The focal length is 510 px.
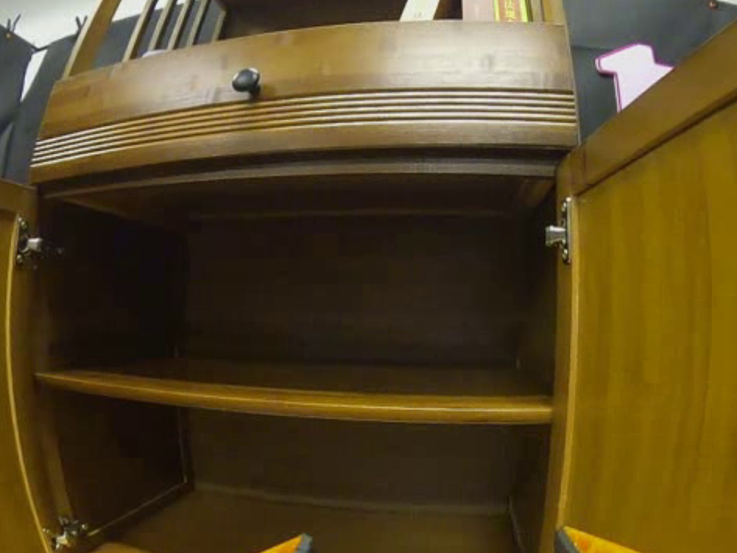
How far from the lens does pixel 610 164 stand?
0.292 meters

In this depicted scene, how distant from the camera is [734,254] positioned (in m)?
0.161

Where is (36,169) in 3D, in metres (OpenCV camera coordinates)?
(-0.384, -0.145, 0.469)

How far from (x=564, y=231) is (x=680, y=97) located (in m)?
0.209

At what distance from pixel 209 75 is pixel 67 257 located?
0.301 m

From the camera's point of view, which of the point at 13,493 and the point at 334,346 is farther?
the point at 334,346

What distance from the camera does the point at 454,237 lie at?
30.82 inches

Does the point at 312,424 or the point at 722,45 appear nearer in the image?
the point at 722,45

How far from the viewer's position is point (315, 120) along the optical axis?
42.5cm

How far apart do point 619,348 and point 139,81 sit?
0.535 metres

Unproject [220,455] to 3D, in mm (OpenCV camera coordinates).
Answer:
(-266, 349, 795)

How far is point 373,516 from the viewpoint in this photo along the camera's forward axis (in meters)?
0.712

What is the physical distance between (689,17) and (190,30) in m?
1.202

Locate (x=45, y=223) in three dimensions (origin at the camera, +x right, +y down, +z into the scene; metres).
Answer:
(-0.382, -0.077, 0.497)

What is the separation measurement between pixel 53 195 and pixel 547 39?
55.7 cm

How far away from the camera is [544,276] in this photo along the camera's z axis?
1.744 feet

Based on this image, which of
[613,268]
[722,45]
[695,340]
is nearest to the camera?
[722,45]

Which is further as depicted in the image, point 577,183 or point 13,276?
point 13,276

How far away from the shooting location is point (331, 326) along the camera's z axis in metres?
0.804

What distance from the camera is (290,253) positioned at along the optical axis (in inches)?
31.70

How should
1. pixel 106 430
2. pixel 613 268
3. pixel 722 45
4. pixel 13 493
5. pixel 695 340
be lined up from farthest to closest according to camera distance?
pixel 106 430 > pixel 13 493 > pixel 613 268 > pixel 695 340 > pixel 722 45

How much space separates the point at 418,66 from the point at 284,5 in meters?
0.707

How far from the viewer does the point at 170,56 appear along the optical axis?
0.463 meters
